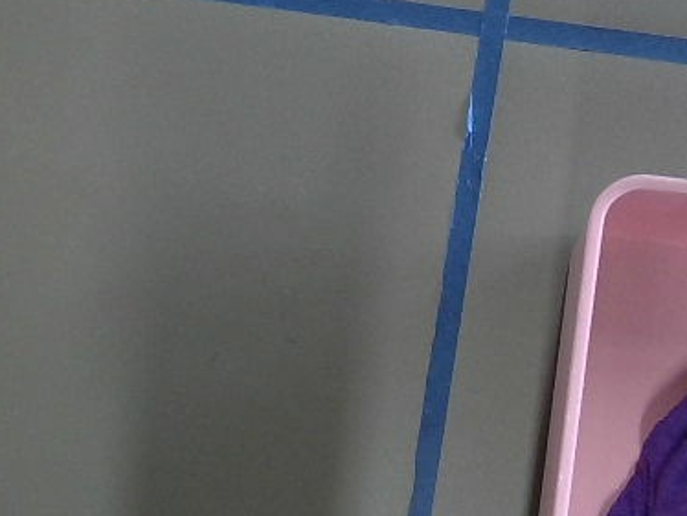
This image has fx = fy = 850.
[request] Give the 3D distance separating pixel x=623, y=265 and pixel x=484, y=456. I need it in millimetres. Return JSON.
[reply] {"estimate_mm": 96}
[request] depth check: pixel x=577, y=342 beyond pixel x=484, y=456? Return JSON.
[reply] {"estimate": false}
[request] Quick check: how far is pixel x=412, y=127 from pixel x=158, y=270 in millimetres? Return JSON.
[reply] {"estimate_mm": 120}
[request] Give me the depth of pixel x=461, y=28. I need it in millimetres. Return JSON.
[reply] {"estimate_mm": 345}
